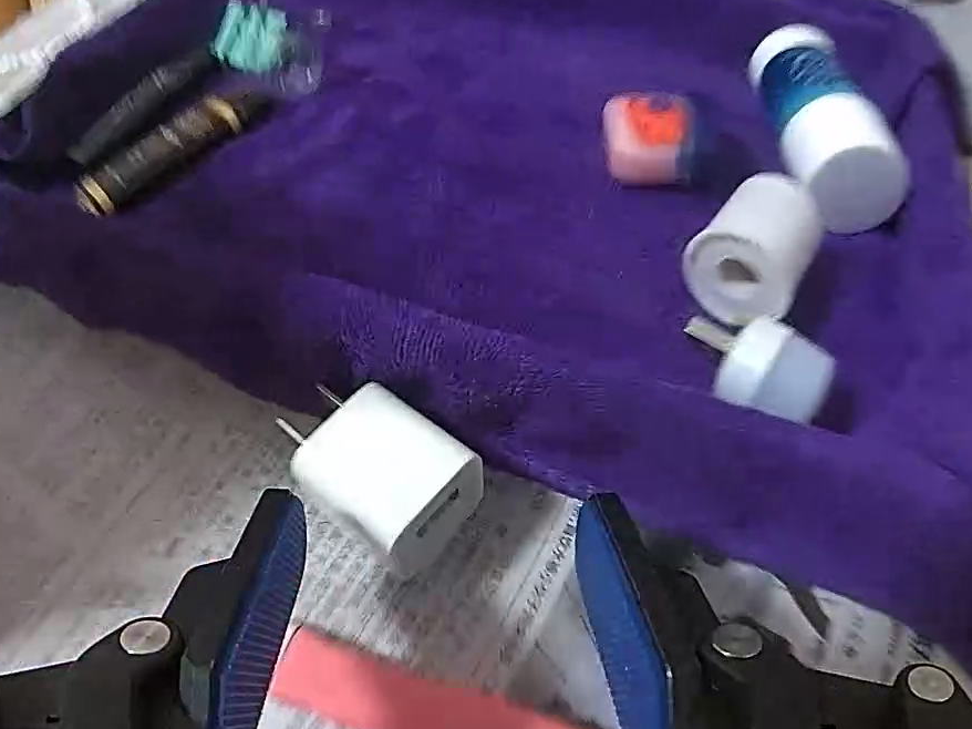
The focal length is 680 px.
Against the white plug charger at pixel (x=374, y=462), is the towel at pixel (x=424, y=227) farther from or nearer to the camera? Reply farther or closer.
farther
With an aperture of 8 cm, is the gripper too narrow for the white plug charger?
nope
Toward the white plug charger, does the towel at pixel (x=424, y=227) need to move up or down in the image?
down
